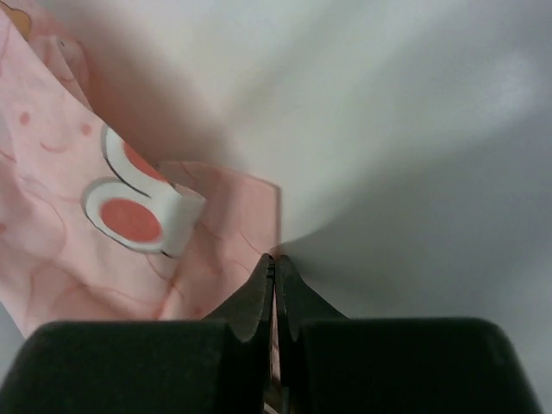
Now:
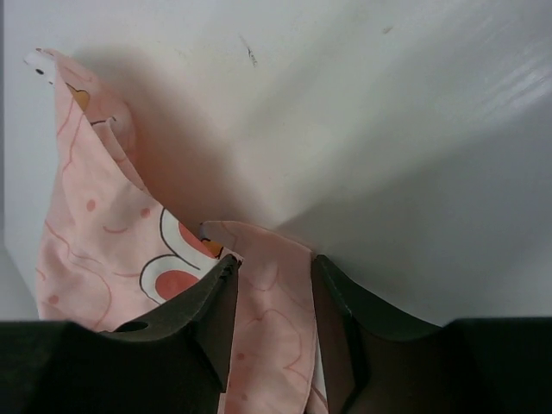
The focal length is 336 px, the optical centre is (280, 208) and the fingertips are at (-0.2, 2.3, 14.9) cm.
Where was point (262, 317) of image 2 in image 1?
[222, 271]
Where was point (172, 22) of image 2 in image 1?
out of view
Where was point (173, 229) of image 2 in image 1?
[118, 149]
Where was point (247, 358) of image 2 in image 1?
[202, 309]
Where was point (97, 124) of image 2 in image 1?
[39, 40]
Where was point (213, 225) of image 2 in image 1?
[172, 167]
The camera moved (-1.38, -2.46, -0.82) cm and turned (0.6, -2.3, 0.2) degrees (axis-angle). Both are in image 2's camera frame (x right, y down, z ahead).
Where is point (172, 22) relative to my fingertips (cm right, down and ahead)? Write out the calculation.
Same point in image 1: out of view, so can't triangulate
Depth by eye ≈ 15.1 cm
Right of the camera = (x - centre x) · depth / focal length = (172 - 280) · 15.1 / 336 = -4.9 cm
Down from the camera = (y - centre y) · depth / focal length = (22 - 208) · 15.1 / 336 = -8.4 cm
From the fingertips = (right, down, depth) - fingertips = (-4.9, -8.4, 15.1) - (-0.2, 2.3, 14.9) = (-4.7, -10.7, 0.2) cm
Between the fingers? no
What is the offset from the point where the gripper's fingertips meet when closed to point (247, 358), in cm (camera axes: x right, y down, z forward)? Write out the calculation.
Same point in image 1: (202, 309)
Lens distortion: small
With the camera's turn undone = (202, 309) rotated by (-0.6, 2.3, -0.2) degrees = (216, 312)
Parallax in y = 312 - 358 = -46 px
Pixels from centre = 312 - 208 = 104 px
Depth = (focal length · move down - pixels from centre · move ahead) / parallax = (336 · (-2.46) - 104 · (-0.82)) / (-46) = (-826.56 - (-85.28)) / (-46) = -741.28 / (-46) = 16.1 cm
Right of the camera = (x - centre x) · depth / focal length = (247 - 280) · 16.1 / 336 = -1.6 cm
Down from the camera = (y - centre y) · depth / focal length = (358 - 208) · 16.1 / 336 = 7.2 cm
From the fingertips = (right, down, depth) - fingertips = (-1.6, 7.2, 16.1) - (-0.2, 2.3, 14.9) = (-1.4, 4.9, 1.2) cm
Between the fingers? no
